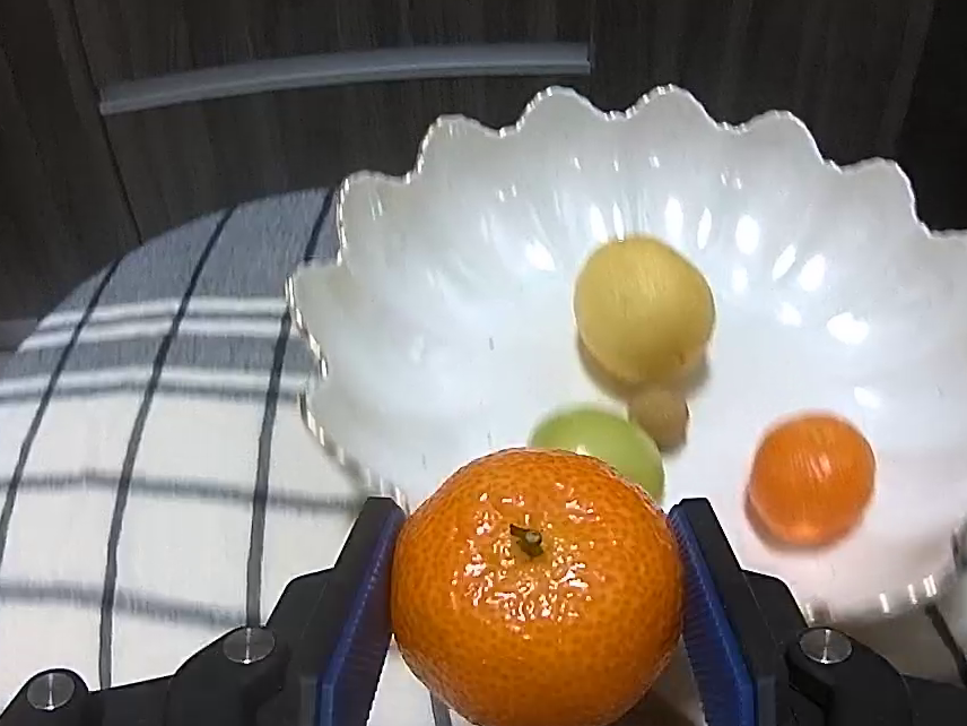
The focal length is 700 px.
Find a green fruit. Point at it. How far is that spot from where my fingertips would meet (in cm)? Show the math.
Where the fingertips would meet: pixel (534, 519), depth ≈ 13.1 cm
Green fruit: pixel (602, 429), depth ≈ 21.3 cm
Ahead = object depth − fingertip depth = 21.3 − 13.1 = 8.2 cm
Right of the fingertips ≈ 2.1 cm
Down from the fingertips ≈ -0.7 cm
Distance = √(ahead² + right² + down²) = √(8.2² + 2.1² + (-0.7)²) = 8.5 cm
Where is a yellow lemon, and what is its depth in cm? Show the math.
Pixel: (641, 296)
Edge pixels: (644, 236), (644, 383)
Span in pixels = 383 − 236 = 147 px
True span ≈ 5.7 cm
Distance from the camera = focal length × true span ÷ span in pixels = 700 × 5.7 ÷ 147 = 27.1 cm
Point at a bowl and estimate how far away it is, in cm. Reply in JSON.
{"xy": [440, 321], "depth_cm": 29.8}
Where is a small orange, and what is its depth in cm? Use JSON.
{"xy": [540, 571], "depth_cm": 9.0}
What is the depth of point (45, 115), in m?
0.675
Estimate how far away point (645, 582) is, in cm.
9.2
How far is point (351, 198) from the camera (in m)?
0.277
